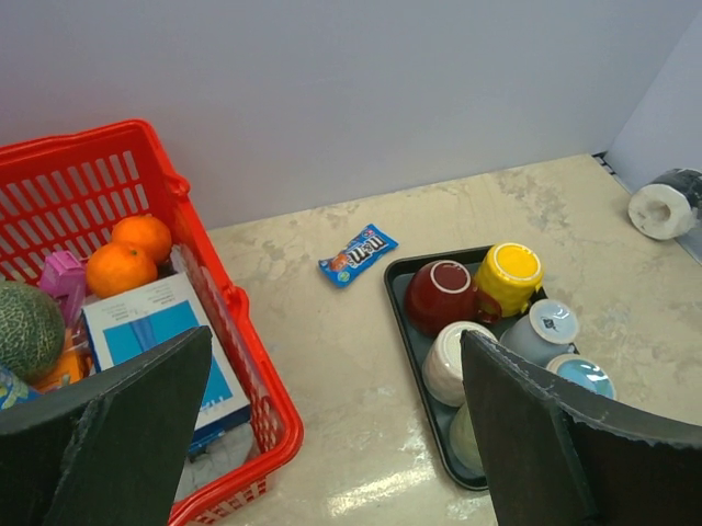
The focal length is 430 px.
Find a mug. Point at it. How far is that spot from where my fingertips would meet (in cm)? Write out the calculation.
Where the fingertips would meet: at (334, 337), depth ≈ 14.8 cm
Mug: at (442, 296), depth ≈ 58.5 cm
Ahead = object depth - fingertip depth = 58.5 - 14.8 = 43.7 cm
Right of the fingertips ≈ 12.4 cm
Down from the fingertips ≈ 1.6 cm
Straight-line distance = √(ahead² + right² + down²) = √(43.7² + 12.4² + 1.6²) = 45.5 cm
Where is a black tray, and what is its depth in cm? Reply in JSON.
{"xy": [400, 271], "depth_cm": 69.1}
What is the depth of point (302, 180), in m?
0.718
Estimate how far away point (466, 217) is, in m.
0.781
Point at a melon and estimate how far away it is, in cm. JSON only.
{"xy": [33, 328], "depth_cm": 41.2}
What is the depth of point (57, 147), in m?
0.485
